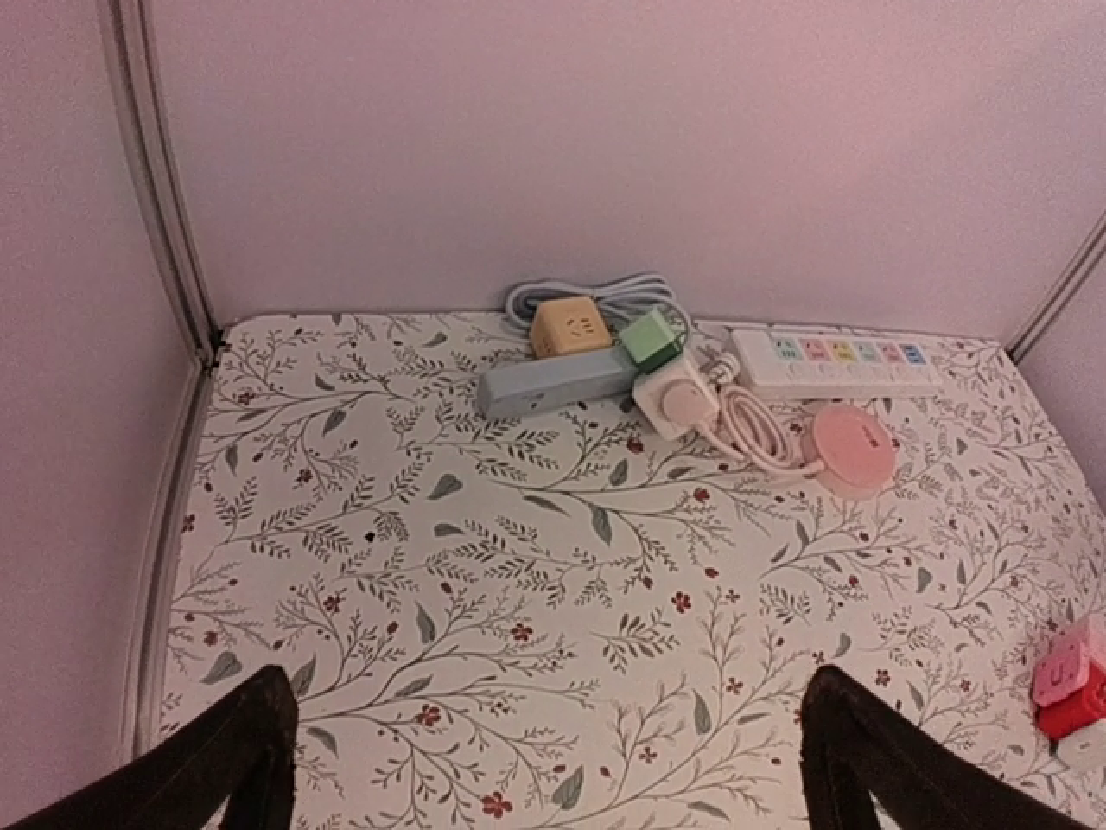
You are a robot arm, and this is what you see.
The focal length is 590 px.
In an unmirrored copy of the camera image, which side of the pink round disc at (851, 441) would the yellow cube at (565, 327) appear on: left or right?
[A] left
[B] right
[A]

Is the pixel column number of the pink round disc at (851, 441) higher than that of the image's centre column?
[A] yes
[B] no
[A]

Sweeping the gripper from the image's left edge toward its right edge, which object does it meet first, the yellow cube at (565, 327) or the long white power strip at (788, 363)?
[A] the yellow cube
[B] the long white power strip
[A]

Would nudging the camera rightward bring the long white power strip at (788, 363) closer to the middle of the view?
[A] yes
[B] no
[A]

